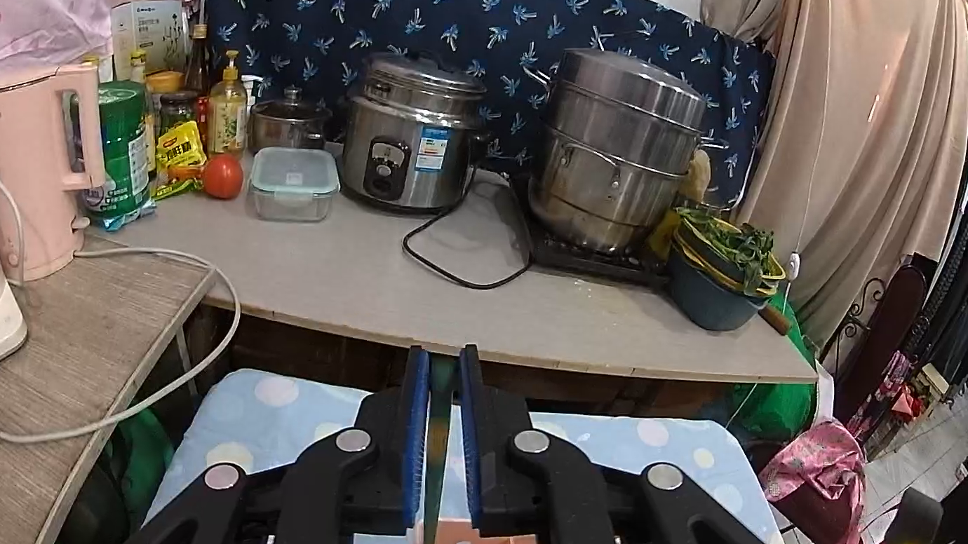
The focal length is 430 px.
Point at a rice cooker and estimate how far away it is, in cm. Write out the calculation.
Pixel: (414, 139)
Opposite edges: (403, 213), (426, 61)
Apparent size = √((426 - 403)² + (213 - 61)²) = 154 px
True size ≈ 26.7 cm
Depth = focal length × true size / apparent size = 430 × 26.7 / 154 = 74.6 cm
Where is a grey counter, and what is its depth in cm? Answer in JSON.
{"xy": [372, 280], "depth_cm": 58.1}
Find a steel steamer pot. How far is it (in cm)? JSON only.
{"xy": [619, 147], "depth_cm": 61.6}
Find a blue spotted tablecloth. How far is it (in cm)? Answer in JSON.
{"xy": [275, 442], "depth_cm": 37.0}
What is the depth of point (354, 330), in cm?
49.5
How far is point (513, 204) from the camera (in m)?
0.932
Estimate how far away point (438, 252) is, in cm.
68.4
